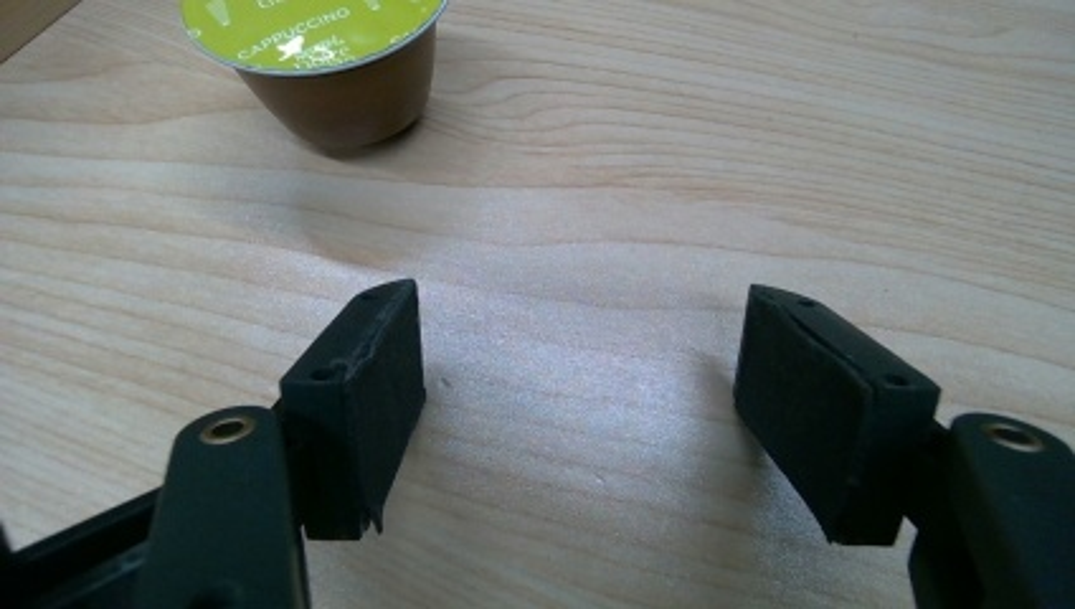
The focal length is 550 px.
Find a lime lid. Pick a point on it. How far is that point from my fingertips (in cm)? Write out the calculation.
Where the fingertips would meet: at (580, 336), depth ≈ 11.2 cm
Lime lid: at (277, 36), depth ≈ 10.2 cm
Ahead = object depth - fingertip depth = 10.2 - 11.2 = -1.0 cm
Right of the fingertips ≈ -5.7 cm
Down from the fingertips ≈ -5.6 cm
Straight-line distance = √(ahead² + right² + down²) = √((-1.0)² + (-5.7)² + (-5.6)²) = 8.1 cm
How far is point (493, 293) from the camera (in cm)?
11.7
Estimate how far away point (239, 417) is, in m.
0.059
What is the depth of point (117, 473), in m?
0.098
